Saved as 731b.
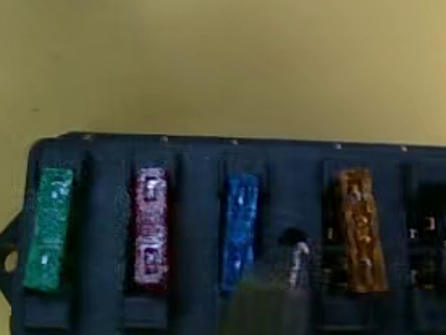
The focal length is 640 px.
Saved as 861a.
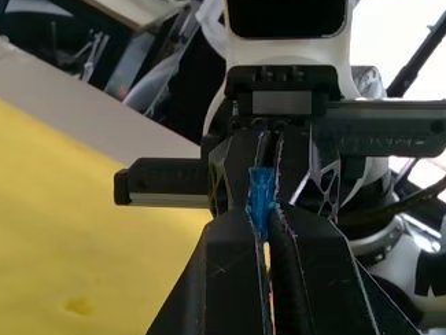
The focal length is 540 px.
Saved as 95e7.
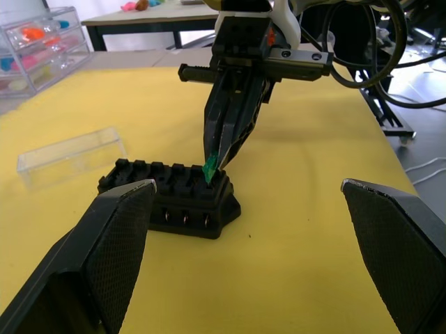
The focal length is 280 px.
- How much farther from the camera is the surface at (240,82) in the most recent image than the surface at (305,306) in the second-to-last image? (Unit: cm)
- 12.9 centimetres
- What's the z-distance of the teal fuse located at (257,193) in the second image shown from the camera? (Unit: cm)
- 9.8 centimetres
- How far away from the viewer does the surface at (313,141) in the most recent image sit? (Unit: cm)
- 26.1 centimetres
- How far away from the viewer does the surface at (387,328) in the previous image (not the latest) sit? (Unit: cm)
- 6.6 centimetres
